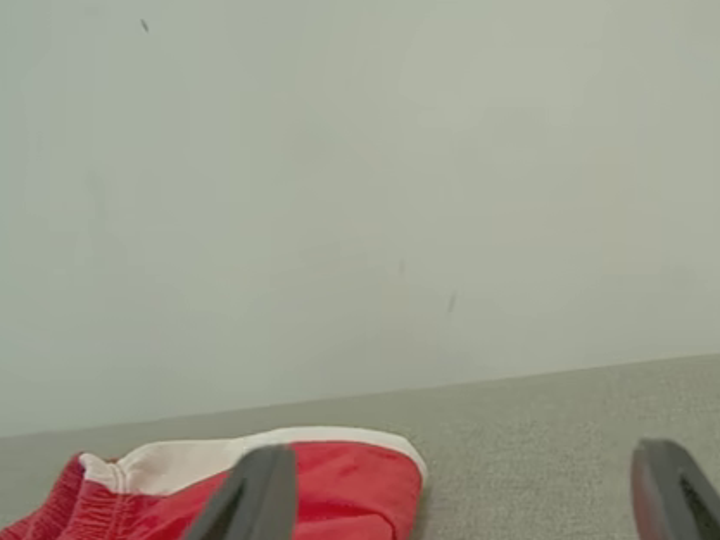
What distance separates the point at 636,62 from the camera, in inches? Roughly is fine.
Maybe 24 inches.
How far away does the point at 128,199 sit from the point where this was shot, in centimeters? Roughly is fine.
Its depth is about 74 centimeters.
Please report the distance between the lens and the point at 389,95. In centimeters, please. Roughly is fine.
66 centimeters, roughly.
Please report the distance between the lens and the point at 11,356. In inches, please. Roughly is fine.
That's 32 inches.
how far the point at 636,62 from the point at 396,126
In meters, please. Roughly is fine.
roughly 0.18 meters
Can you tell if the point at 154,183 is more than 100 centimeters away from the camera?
no
